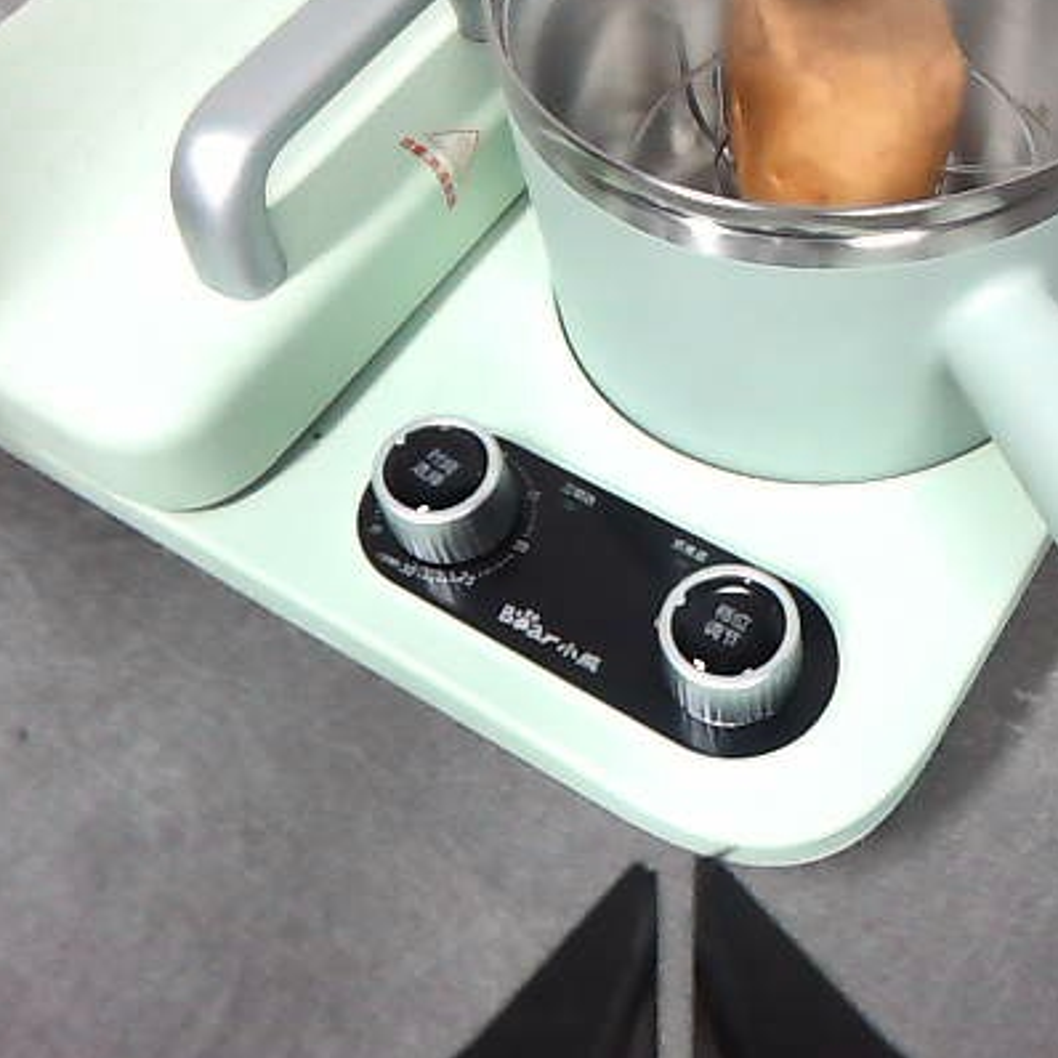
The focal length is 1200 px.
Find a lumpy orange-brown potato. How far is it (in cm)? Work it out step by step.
Location: (846, 73)
Edge pixels: (729, 94), (963, 94)
Span in pixels = 963 − 729 = 234 px
Actual span ≈ 5.4 cm
Depth = focal length × actual span ÷ span in pixels = 1200 × 5.4 ÷ 234 = 27.7 cm
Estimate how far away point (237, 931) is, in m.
0.32
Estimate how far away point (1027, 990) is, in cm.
30.3
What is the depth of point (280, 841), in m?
0.34
